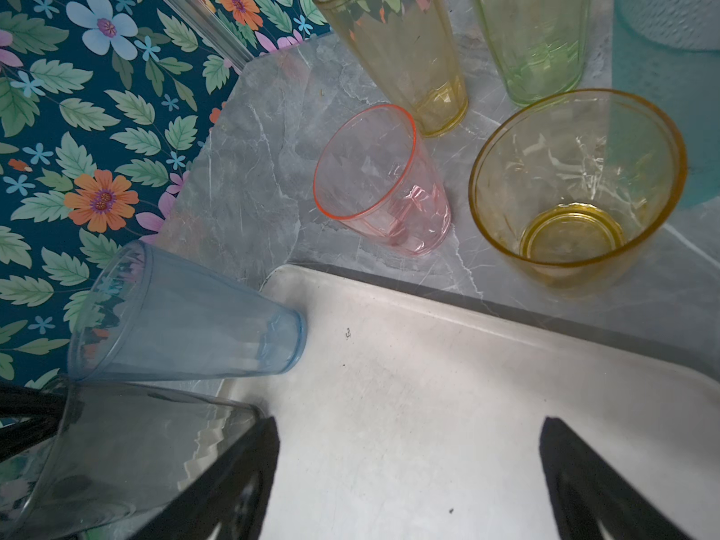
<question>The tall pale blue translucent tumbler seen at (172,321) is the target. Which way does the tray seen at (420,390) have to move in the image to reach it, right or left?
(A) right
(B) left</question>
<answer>B</answer>
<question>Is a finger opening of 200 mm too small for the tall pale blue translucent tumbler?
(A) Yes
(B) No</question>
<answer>B</answer>
